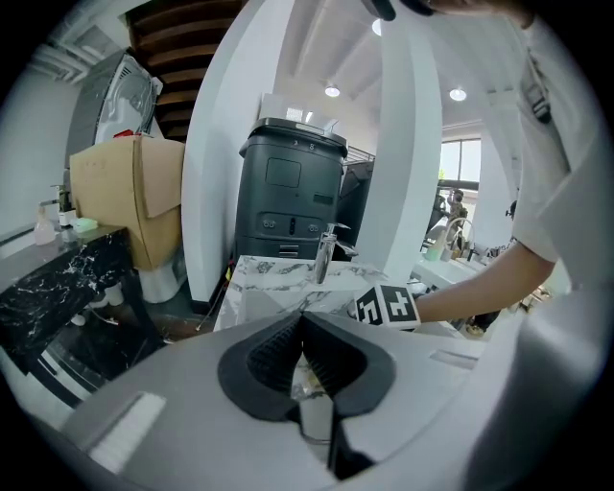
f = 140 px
d(the dark bin at (288, 192), the spot at pixel (324, 114)): 524.0 centimeters
range to the spot at pixel (328, 298): 38.8 centimeters
the dark bin at (288, 192) camera depth: 66.3 centimeters
the spot at pixel (369, 194) observed depth: 67.0 centimeters
depth at the spot at pixel (226, 159): 73.6 centimeters
distant one of the spot at pixel (324, 114), the spot at pixel (304, 243): the spot at pixel (324, 114)
measured depth of the spot at pixel (249, 261): 38.6 centimeters
spatial distance the spot at pixel (249, 261) to the spot at pixel (328, 298): 24.3 centimeters
